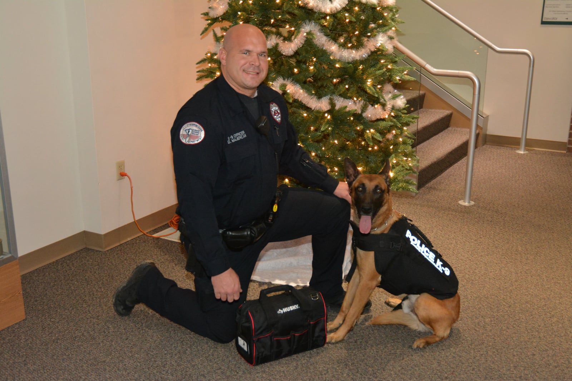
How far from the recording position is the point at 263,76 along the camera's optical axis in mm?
2541

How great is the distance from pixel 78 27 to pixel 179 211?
1774 millimetres

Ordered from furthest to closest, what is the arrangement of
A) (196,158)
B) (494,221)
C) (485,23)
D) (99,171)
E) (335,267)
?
(485,23), (494,221), (99,171), (335,267), (196,158)

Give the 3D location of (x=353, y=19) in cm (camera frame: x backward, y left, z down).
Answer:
(-341, -43, -111)

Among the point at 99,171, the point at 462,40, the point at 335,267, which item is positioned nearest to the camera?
the point at 335,267

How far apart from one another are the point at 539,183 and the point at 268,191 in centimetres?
397

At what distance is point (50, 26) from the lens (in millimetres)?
3371

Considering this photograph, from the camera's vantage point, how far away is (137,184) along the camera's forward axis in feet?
13.2

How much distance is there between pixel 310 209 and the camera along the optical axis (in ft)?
9.20

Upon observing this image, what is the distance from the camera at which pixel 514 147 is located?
23.0 feet

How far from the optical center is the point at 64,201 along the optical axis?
3.66m

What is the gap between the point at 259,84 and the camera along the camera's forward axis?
2588 millimetres

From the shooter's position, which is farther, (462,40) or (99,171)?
(462,40)

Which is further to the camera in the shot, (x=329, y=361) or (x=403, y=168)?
(x=403, y=168)

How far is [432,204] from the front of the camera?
4875 mm

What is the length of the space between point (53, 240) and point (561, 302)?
3.29 metres

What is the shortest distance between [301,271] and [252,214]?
105cm

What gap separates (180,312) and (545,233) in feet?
9.94

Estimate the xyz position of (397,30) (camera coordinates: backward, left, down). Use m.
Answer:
(-3.88, -0.82, -1.18)

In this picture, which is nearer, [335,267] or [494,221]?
[335,267]

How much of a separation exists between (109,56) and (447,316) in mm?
2710

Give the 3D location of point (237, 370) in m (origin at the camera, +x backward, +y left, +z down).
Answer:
(-2.49, 0.23, 0.85)

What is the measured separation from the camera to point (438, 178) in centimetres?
568
